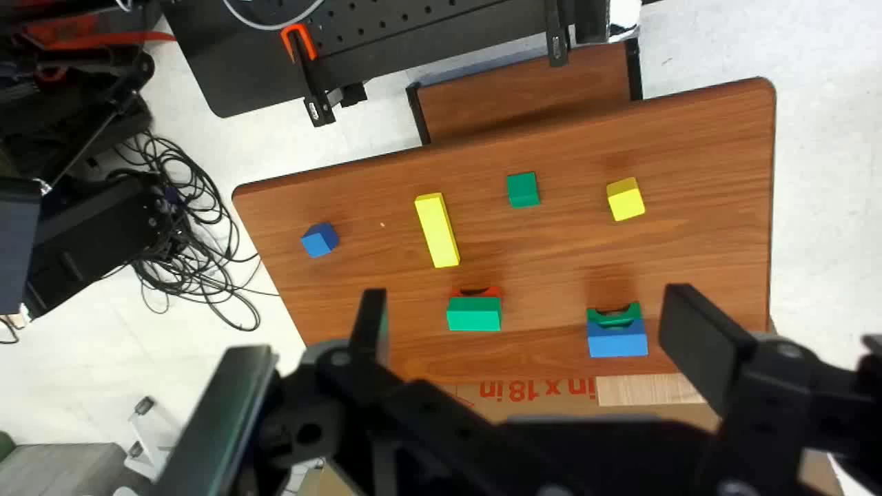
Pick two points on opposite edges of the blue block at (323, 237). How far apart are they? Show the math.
Actual size ≈ 4.2 cm
Endpoints: (305, 248), (335, 231)
Size in pixels = √((335 − 305)² + (248 − 231)²) = 34 px
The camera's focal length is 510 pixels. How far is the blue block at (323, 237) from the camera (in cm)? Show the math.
Distance from the camera = focal length × actual size ÷ size in pixels = 510 × 4.2 ÷ 34 = 63.0 cm
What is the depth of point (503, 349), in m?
0.681
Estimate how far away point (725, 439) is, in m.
0.080
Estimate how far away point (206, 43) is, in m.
0.601
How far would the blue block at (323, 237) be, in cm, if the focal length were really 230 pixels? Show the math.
Distance from the camera = focal length × actual size ÷ size in pixels = 230 × 4.2 ÷ 34 = 28.4 cm
